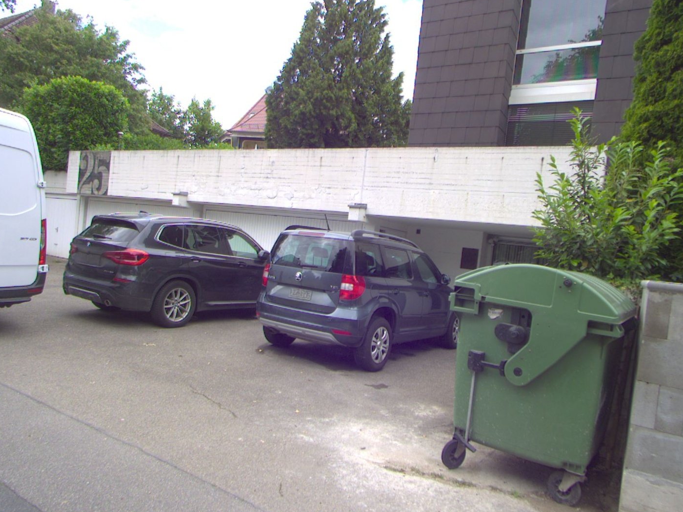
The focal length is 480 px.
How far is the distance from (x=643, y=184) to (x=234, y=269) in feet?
19.3

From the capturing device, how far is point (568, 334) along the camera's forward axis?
9.38ft

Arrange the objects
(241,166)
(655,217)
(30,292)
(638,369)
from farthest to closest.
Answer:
(241,166) > (30,292) > (655,217) > (638,369)

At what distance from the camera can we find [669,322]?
2686 millimetres

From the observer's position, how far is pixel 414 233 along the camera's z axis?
1181cm

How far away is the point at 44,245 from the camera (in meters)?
6.14

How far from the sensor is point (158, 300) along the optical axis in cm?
699

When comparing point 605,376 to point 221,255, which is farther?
point 221,255

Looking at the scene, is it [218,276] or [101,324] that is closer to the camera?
[101,324]

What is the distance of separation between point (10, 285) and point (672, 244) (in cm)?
697

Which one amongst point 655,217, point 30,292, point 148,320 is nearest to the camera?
point 655,217

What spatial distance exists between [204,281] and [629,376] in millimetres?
5890

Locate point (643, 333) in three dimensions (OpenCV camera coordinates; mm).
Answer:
(2005, 498, 3179)

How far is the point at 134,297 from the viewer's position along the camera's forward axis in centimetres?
670

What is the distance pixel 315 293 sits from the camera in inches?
224

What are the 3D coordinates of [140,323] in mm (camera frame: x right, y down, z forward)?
(-3086, 996, 7352)

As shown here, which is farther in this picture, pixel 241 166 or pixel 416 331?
pixel 241 166

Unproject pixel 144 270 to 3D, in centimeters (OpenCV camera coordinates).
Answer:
(-277, 20, 675)

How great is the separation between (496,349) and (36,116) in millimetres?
18576

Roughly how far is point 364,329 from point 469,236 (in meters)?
6.29

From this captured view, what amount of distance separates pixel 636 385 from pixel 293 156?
8755 mm

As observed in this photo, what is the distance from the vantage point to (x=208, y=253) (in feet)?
26.1

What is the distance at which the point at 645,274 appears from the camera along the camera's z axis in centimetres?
412
